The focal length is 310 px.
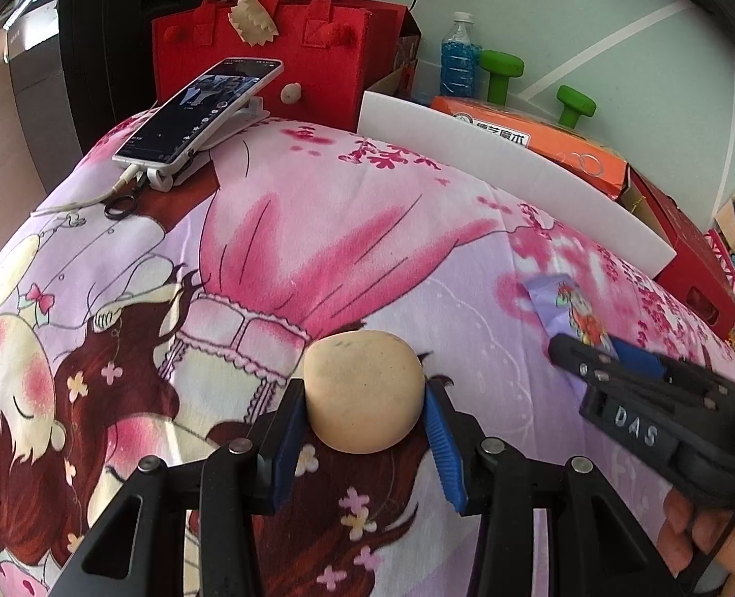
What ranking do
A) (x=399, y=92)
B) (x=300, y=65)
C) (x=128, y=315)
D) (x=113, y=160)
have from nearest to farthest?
1. (x=128, y=315)
2. (x=113, y=160)
3. (x=300, y=65)
4. (x=399, y=92)

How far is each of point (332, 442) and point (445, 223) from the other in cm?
15.4

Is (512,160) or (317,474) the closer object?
(317,474)

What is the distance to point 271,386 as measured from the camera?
0.392 ft

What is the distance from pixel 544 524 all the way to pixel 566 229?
0.24m

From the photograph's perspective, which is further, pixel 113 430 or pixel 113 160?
pixel 113 160

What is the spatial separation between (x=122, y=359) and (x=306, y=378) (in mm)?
87

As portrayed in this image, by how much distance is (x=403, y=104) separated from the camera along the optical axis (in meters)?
0.25

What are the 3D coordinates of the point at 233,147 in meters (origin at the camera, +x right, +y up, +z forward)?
(-0.108, 0.123, 0.216)

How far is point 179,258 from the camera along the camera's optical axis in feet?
0.47

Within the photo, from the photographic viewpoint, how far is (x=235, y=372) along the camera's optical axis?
11.9cm

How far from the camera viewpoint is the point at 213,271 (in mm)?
145

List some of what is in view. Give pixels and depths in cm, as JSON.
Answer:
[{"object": "pink cartoon sheet", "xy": [312, 242], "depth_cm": 16.9}, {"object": "tan foam ball", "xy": [364, 390], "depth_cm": 10.6}, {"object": "red felt bag", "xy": [273, 50], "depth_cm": 24.4}, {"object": "stand", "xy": [230, 132], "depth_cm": 22.3}]

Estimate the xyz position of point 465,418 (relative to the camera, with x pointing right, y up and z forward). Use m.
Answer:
(0.031, -0.038, 0.090)

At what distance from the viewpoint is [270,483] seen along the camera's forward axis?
0.06 metres

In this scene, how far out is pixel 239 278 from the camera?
146 millimetres

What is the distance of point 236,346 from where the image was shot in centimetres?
12.6

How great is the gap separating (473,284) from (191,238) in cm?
16.4
